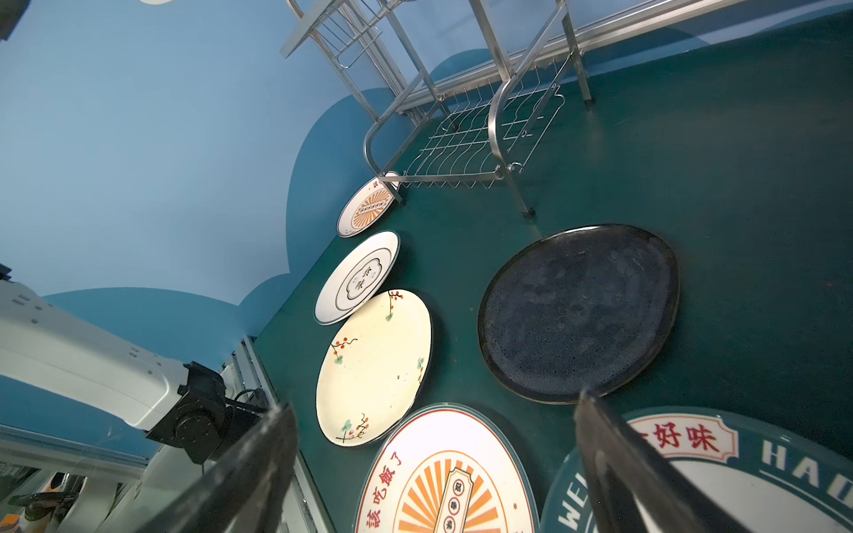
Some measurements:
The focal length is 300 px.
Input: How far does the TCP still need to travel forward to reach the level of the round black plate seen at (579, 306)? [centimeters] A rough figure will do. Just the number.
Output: 17
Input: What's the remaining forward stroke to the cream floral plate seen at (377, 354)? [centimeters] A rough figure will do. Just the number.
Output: 25
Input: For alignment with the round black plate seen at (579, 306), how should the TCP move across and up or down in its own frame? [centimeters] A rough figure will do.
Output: right 15, then down 10
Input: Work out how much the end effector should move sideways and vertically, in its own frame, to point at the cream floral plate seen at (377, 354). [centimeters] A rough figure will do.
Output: left 7, then down 23
